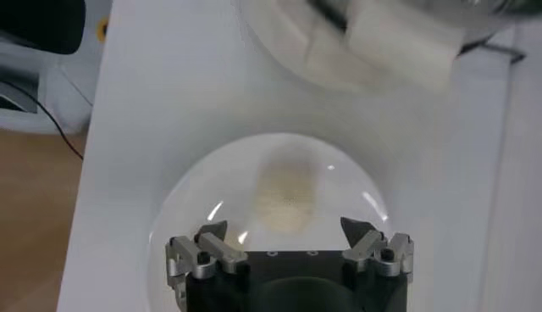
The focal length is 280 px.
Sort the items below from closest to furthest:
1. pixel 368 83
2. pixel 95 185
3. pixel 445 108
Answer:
pixel 95 185 → pixel 368 83 → pixel 445 108

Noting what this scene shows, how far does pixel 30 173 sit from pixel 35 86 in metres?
0.384

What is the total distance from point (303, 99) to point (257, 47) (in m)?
0.087

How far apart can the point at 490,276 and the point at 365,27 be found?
0.462m

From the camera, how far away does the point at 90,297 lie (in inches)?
12.21

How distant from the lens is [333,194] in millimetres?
367

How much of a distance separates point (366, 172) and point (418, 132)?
0.348 feet

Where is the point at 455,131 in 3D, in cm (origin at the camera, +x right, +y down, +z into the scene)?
(26.9, -4.1, 41.4)

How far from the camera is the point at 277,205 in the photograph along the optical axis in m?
0.352

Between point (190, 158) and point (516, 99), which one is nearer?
point (190, 158)

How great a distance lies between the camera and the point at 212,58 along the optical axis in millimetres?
338

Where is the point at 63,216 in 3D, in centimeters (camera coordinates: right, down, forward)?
(-76.5, 20.7, 100.9)

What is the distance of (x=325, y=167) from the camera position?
361mm

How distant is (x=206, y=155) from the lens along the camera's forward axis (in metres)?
0.336

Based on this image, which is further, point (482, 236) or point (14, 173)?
point (14, 173)

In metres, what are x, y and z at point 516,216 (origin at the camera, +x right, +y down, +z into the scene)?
(0.375, 0.089, 0.431)

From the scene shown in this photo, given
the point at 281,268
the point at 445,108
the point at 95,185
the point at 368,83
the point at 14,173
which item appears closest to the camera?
the point at 281,268

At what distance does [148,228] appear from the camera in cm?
32.4

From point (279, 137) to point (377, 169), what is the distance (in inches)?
5.88

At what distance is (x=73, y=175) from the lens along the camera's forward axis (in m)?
1.009

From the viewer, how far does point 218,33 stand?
34.0 centimetres

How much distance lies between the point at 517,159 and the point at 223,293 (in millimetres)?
507

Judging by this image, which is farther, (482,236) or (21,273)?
(21,273)
